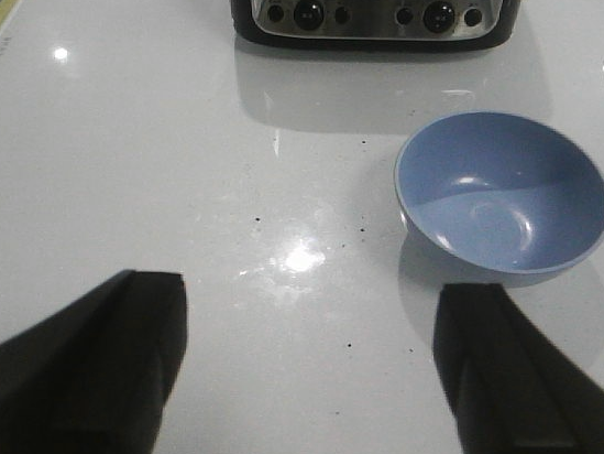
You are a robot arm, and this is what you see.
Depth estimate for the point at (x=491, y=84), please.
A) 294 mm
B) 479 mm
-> B
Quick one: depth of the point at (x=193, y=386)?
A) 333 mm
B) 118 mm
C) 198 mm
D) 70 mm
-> A
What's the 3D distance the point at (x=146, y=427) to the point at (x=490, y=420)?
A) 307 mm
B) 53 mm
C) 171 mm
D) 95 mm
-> B
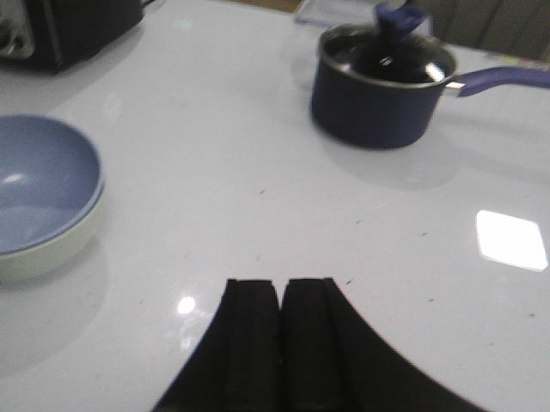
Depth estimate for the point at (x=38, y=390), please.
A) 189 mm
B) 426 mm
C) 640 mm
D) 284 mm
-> D
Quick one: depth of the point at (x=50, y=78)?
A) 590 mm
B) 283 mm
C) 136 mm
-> A
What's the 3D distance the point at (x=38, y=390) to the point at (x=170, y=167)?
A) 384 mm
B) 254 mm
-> B
